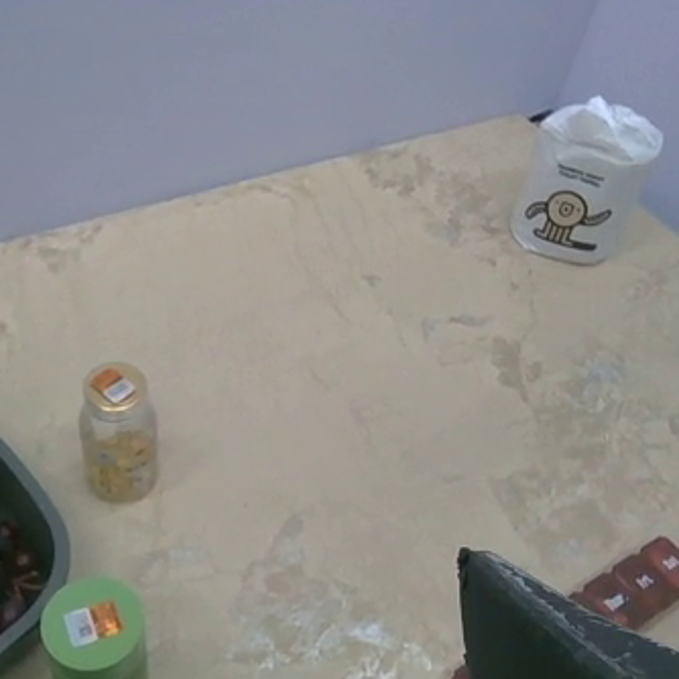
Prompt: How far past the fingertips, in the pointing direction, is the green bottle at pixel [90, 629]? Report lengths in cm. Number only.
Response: 10.2

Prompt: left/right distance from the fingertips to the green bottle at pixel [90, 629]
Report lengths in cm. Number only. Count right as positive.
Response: -7.7

